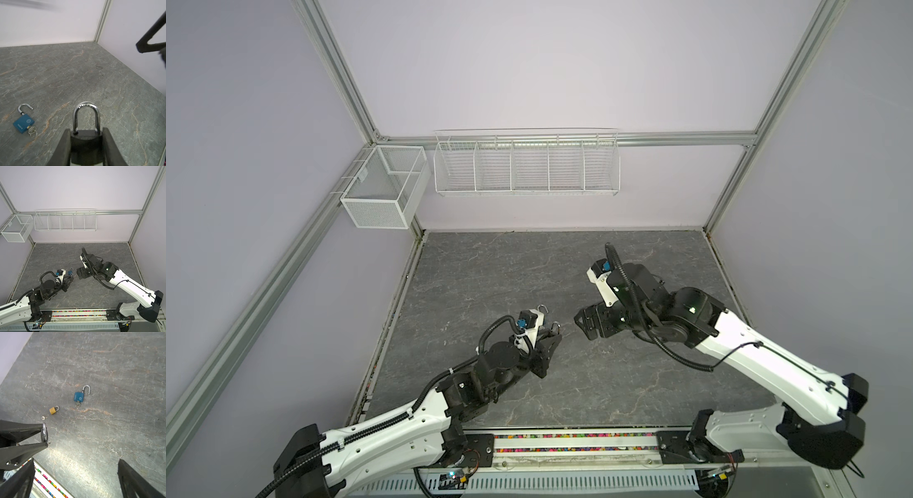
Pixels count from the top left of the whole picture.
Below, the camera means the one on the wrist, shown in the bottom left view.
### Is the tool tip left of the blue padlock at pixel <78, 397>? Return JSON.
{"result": true}

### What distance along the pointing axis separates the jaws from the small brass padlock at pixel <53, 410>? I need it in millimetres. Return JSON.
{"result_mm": 297}

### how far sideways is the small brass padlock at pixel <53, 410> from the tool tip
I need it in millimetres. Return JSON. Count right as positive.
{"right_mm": -92}

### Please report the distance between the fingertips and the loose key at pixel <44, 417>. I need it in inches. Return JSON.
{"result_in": 13.7}

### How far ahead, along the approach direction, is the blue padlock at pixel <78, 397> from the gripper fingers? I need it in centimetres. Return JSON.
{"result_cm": 30.0}

